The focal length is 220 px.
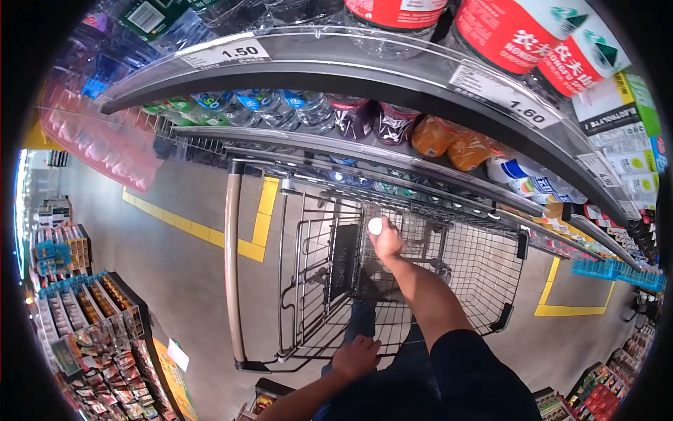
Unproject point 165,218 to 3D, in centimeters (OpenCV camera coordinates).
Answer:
(-151.2, -2.1, 136.8)

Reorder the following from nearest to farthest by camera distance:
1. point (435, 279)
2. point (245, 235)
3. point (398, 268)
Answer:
point (435, 279), point (398, 268), point (245, 235)

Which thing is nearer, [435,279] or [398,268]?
[435,279]

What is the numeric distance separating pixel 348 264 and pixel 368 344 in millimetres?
273

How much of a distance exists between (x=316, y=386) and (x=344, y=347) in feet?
0.397

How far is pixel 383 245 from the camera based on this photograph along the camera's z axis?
578 millimetres

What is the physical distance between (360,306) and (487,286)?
49.0 centimetres

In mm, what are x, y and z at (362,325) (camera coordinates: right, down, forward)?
(74, 418, 788)

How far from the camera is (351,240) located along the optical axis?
2.182 ft

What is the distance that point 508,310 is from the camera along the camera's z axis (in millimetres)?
479

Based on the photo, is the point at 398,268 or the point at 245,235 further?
the point at 245,235

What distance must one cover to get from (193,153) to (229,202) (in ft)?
1.288

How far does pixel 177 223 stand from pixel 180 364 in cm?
176.8

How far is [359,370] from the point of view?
419 mm

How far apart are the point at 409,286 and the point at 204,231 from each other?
5.068 feet

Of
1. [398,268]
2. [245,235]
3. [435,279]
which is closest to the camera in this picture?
[435,279]

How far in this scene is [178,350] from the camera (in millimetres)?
1551

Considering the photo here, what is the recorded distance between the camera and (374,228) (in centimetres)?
62.2

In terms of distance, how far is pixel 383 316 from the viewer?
1229mm

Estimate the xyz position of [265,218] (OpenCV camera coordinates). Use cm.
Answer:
(-48.1, -1.3, 127.7)

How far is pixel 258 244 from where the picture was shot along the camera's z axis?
4.187ft

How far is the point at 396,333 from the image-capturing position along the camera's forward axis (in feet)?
3.818
